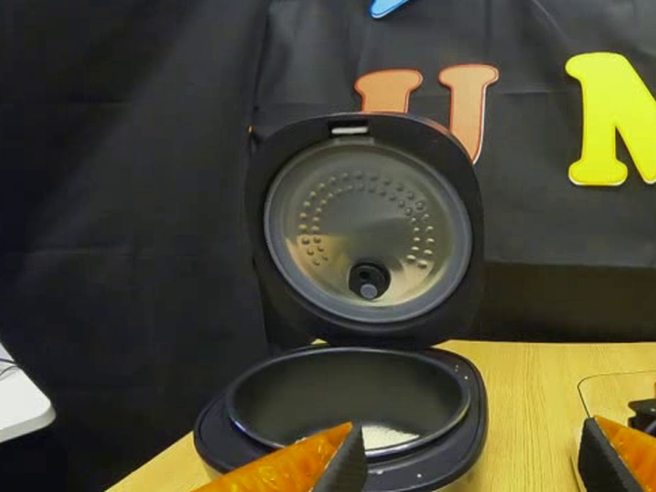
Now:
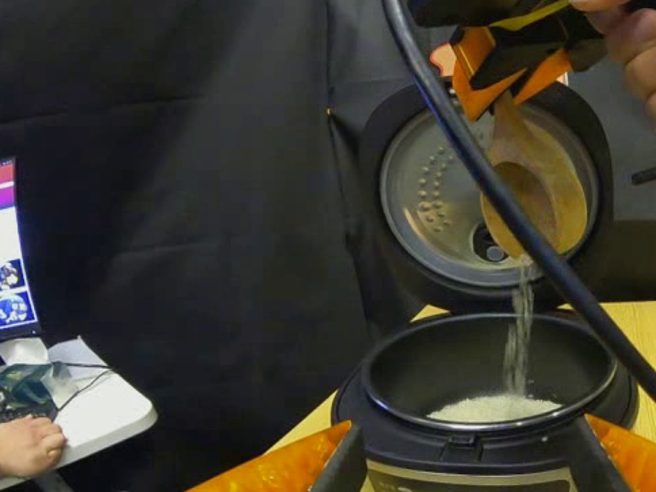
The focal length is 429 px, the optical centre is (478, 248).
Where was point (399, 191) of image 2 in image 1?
[281, 222]
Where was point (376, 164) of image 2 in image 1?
[261, 194]
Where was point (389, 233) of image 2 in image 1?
[271, 261]
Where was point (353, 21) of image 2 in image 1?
[288, 39]
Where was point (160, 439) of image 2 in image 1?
[58, 438]
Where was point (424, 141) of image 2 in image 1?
[313, 175]
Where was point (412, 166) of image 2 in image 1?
[296, 198]
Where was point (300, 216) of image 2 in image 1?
[209, 231]
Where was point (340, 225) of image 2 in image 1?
[247, 244]
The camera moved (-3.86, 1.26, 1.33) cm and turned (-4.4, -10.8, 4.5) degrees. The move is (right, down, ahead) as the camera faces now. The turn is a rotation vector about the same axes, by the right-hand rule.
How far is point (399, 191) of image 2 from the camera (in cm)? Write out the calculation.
Same point in image 1: (281, 222)
Lens distortion: too large to triangulate
Depth ≈ 35.1 cm
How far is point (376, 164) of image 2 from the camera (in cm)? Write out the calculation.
Same point in image 1: (261, 194)
Lens distortion: too large to triangulate
Depth ≈ 33.4 cm
